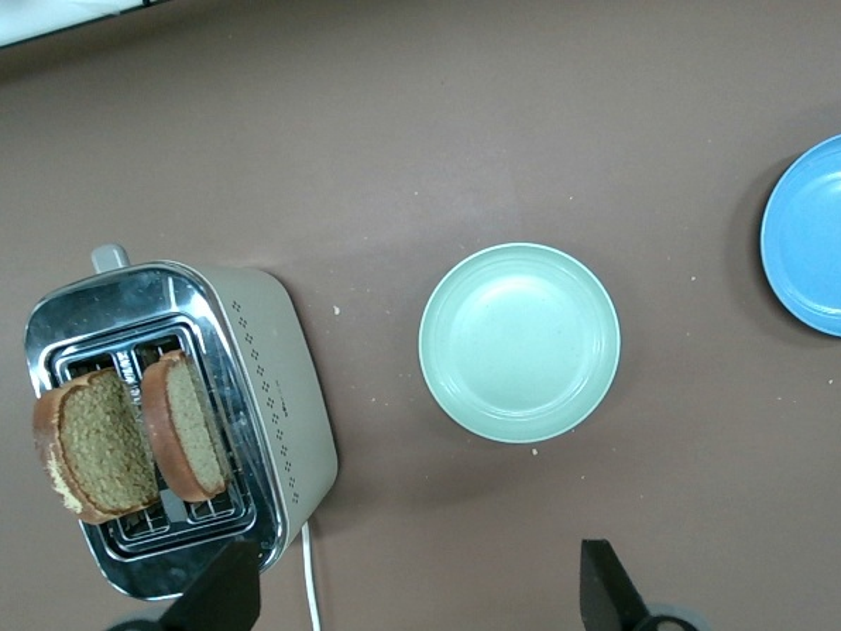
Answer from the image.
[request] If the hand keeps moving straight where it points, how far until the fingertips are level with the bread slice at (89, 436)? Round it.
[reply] 21 cm.
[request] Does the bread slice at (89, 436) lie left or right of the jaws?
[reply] Left.
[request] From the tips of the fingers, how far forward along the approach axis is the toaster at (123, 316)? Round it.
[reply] 23 cm.
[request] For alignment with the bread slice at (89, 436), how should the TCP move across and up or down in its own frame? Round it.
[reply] 25 cm left, 2 cm down.
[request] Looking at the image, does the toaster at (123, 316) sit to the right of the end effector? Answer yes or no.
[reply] No.
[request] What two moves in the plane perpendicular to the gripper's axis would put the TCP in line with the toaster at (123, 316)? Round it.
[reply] 23 cm left, 6 cm up.
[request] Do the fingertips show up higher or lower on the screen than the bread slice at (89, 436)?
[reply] Lower.
